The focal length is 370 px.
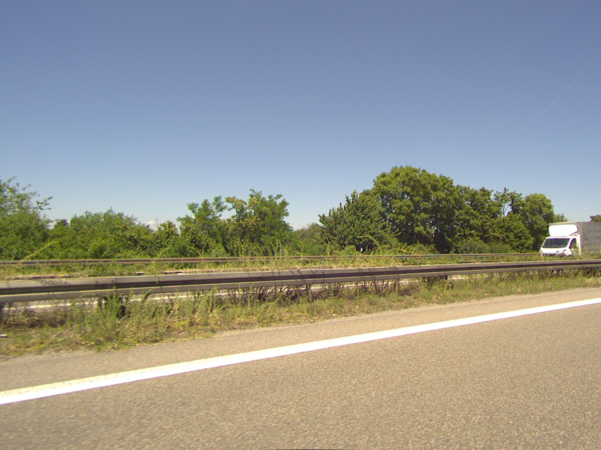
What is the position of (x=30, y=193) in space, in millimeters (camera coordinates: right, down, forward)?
(-21669, -2464, 30424)

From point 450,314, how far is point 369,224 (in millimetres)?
30583

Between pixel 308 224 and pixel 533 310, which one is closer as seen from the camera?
pixel 533 310

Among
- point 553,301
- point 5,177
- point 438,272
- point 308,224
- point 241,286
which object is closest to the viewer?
point 241,286

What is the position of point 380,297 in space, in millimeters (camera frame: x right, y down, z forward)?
(1769, 1555, 8121)

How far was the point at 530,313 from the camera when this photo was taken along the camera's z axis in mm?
6923

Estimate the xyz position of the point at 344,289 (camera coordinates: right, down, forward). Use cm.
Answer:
(104, 148, 873)

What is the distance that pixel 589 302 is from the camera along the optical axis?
823cm

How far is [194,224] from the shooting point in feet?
112

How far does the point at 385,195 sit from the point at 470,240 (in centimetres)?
1165

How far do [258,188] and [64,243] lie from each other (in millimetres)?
18023

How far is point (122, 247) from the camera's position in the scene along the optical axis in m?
29.6

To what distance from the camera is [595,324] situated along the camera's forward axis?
245 inches

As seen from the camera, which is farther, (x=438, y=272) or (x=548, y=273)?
(x=548, y=273)

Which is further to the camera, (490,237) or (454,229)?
(490,237)

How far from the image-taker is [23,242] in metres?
24.1

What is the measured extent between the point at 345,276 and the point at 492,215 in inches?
2197

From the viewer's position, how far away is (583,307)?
7714 mm

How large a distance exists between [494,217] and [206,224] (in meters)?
39.0

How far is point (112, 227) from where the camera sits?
31454 mm

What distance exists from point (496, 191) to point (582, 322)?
56.9m

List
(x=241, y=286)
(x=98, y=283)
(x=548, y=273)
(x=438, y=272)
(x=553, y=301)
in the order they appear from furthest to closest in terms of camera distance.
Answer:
(x=548, y=273) → (x=438, y=272) → (x=553, y=301) → (x=241, y=286) → (x=98, y=283)

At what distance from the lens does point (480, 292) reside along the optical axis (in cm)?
949
